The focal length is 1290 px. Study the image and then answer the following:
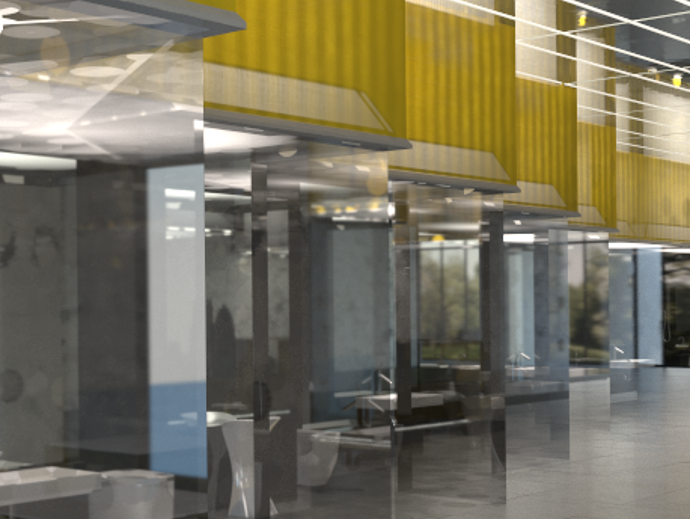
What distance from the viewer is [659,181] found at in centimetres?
3204

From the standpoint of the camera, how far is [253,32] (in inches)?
396

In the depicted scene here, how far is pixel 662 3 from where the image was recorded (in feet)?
51.7

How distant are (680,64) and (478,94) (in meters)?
5.01

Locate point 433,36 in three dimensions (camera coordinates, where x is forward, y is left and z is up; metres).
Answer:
(15.15, -0.94, 2.52)

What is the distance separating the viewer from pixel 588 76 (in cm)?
2047

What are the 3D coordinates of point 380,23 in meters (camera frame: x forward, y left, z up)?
(11.46, -0.27, 2.04)

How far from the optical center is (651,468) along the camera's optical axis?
20.4m

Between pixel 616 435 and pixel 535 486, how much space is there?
25.4 feet

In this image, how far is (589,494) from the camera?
1747 centimetres

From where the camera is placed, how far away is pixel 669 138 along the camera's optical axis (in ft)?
93.2

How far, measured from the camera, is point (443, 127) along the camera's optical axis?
15280mm

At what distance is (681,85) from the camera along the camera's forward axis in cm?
2164

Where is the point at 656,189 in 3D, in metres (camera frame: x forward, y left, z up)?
(31.88, -7.05, 1.60)

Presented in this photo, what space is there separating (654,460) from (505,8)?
29.0ft
